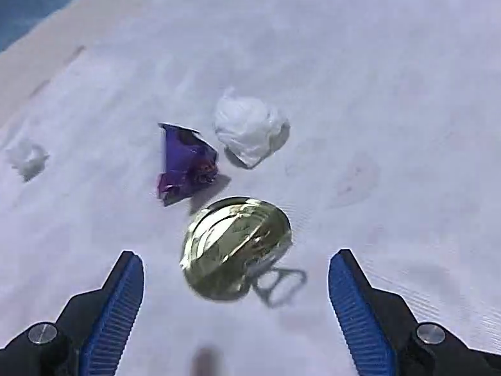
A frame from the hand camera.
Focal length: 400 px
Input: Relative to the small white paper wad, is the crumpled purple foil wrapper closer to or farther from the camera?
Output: Closer.
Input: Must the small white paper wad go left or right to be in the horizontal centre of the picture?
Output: Right.
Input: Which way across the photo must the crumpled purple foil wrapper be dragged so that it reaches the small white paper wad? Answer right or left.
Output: Left.
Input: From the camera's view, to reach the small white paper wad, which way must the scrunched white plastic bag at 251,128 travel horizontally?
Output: Left.
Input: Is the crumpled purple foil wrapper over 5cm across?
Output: No.
